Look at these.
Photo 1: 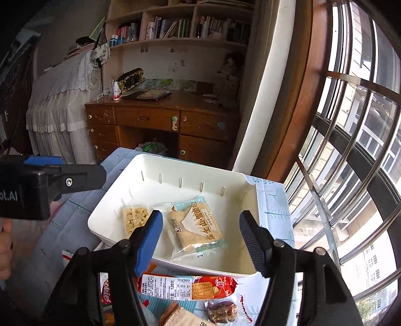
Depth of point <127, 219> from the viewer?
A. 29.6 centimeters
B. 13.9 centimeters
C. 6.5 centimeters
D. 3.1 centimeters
A
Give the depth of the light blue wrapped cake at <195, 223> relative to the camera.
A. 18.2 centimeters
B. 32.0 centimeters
B
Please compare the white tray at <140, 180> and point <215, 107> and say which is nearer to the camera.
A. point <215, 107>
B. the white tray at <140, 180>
B
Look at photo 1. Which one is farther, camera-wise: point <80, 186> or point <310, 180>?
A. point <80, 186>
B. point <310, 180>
B
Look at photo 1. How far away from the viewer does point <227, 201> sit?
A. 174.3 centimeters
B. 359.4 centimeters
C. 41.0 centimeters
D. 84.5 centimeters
C
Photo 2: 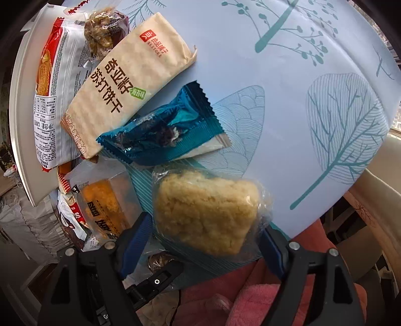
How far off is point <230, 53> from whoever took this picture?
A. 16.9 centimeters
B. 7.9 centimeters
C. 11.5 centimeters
B
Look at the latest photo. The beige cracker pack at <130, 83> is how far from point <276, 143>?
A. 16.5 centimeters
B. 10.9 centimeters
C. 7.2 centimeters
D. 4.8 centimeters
B
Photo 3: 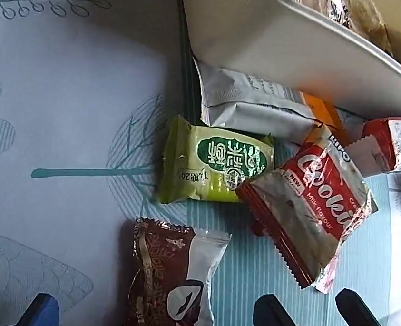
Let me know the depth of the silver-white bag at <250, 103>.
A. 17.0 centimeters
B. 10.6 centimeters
A
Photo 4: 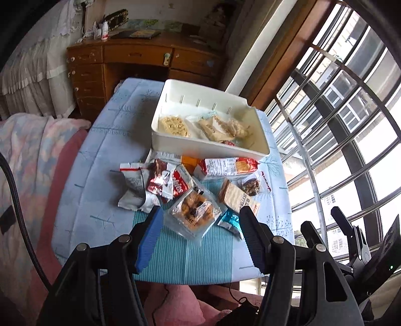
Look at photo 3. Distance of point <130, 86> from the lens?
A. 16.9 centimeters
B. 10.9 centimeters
A
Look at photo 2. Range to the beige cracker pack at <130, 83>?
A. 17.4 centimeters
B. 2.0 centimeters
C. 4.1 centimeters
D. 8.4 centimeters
D
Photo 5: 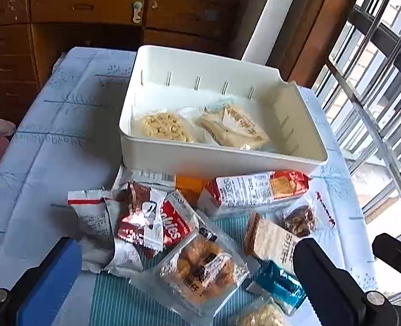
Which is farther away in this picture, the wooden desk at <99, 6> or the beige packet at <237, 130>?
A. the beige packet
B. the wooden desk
B
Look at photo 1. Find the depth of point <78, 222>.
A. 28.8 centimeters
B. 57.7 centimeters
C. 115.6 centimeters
A
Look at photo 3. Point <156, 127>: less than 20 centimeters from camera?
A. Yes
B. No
A
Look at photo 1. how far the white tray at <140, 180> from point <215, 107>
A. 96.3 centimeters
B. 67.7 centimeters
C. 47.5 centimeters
B
